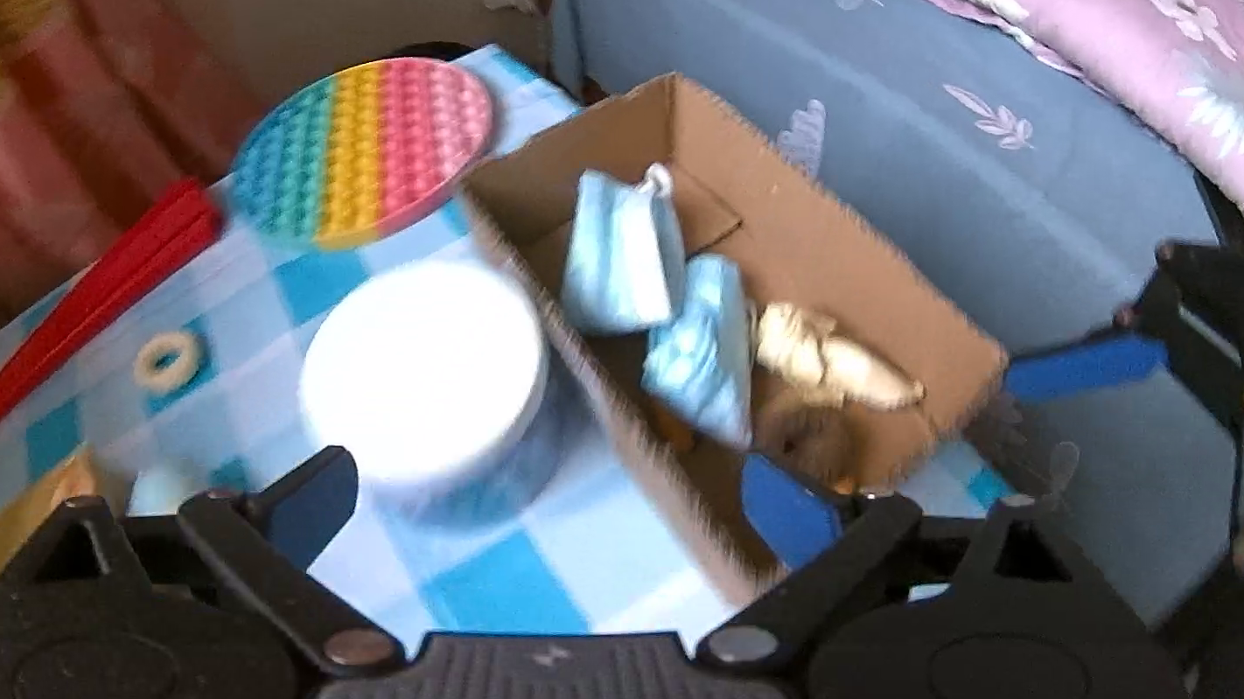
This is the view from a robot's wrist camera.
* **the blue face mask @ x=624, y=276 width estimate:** 2.2 in.
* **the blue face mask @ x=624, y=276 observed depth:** 11.7 in.
